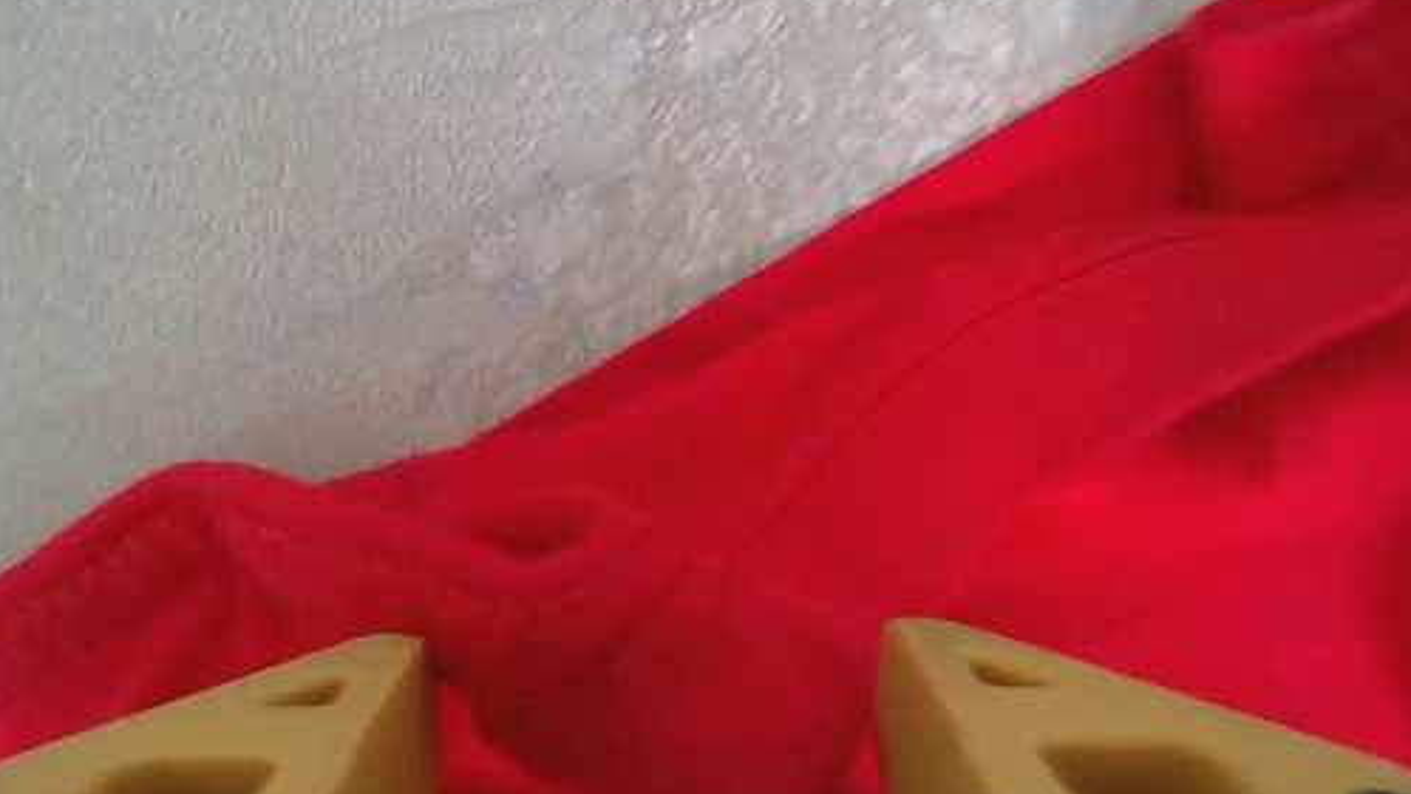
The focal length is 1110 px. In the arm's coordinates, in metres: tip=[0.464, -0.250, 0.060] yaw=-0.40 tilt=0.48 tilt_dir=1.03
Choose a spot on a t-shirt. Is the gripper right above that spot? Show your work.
T-shirt: at (1219, 336)
Going straight down, the gripper lands at: (649, 674)
Offset right in the picture: about 0.055 m
Offset up in the picture: about 0.029 m
Picture right, in the arm's axes = (cos(yaw), sin(yaw)) = (cos(-0.40), sin(-0.40)) = (0.921, -0.389)
Picture up, in the arm's axes = (-sin(yaw), cos(yaw)) = (0.389, 0.921)
Move = offset right * picture right + offset up * picture up = 0.055 * (0.921, -0.389) + 0.029 * (0.389, 0.921) = (0.062, 0.005) m
Target = tip + move = (0.464, -0.250) + (0.062, 0.005) = (0.526, -0.245) m
Length of the move = sqrt(0.062^2 + 0.005^2) = 0.062 m
Lined up (within 0.02 m)? 0.062 >= 0.02, so no
